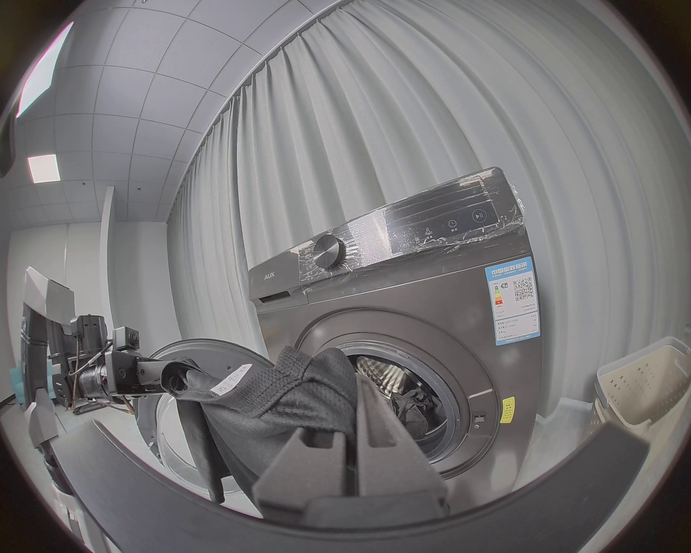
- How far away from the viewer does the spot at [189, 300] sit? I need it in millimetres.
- Roughly 2153 millimetres.
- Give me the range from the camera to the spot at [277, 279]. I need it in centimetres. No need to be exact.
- Roughly 41 centimetres.
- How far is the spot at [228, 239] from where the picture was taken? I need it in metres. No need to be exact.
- Roughly 1.30 metres.
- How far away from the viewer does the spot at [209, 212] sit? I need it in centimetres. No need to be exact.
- Roughly 153 centimetres.
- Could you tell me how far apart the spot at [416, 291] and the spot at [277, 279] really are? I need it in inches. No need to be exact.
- Roughly 12 inches.
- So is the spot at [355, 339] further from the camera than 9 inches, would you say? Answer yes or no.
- Yes.
